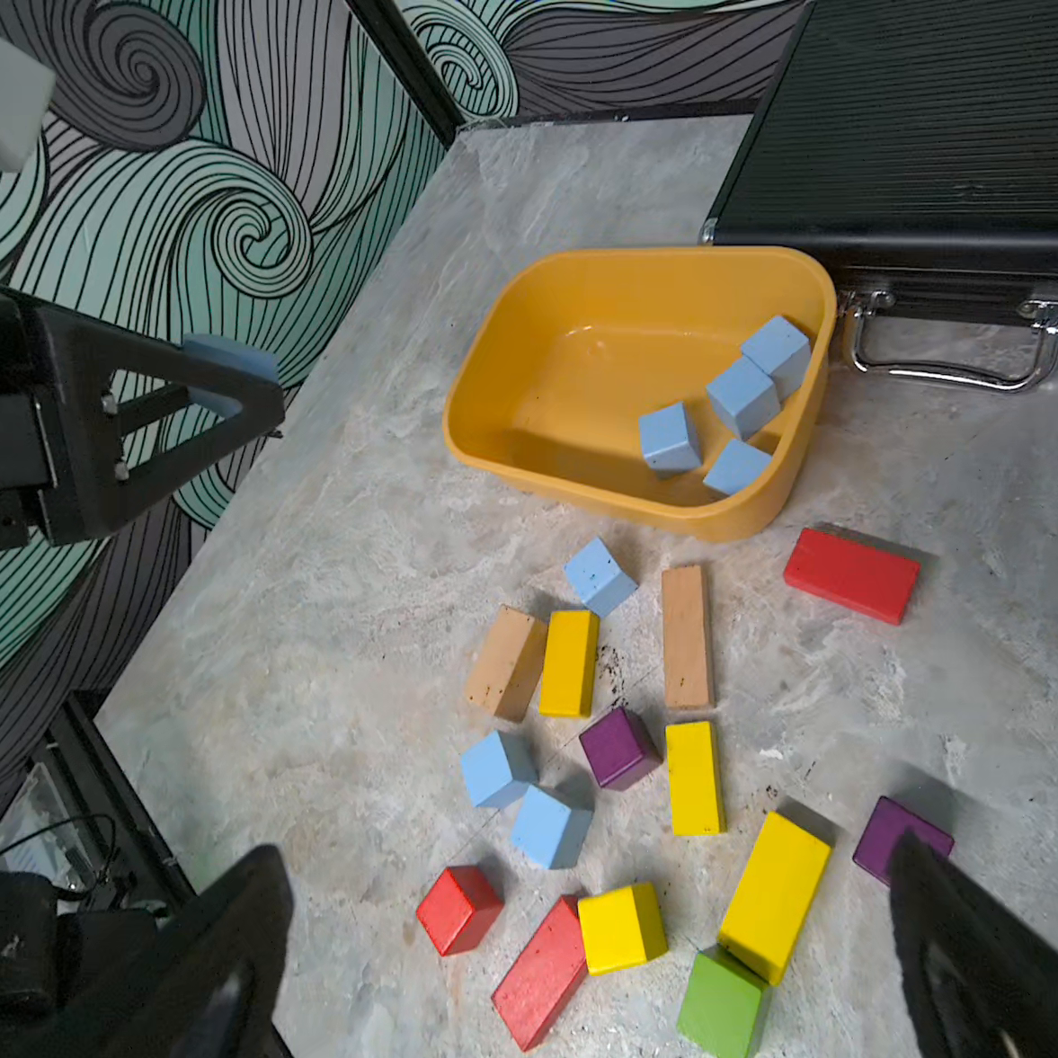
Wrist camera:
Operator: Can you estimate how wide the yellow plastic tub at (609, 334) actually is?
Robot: I'd say 17.2 cm.
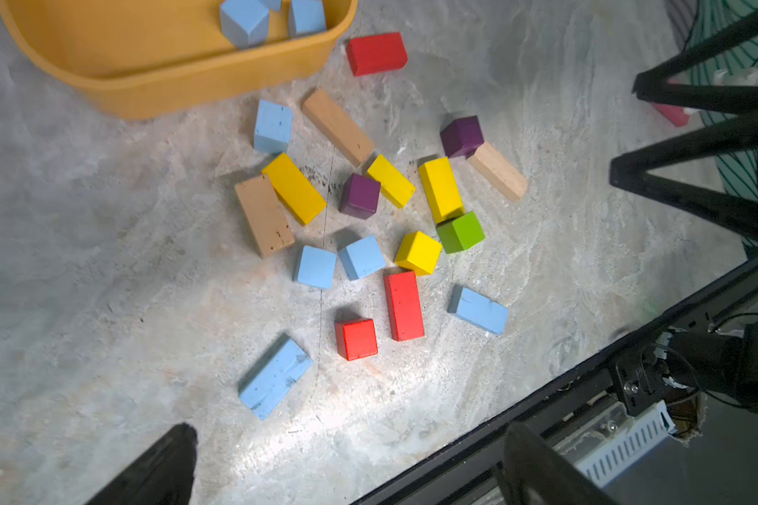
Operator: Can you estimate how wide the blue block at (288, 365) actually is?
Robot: I'd say 2.9 cm.
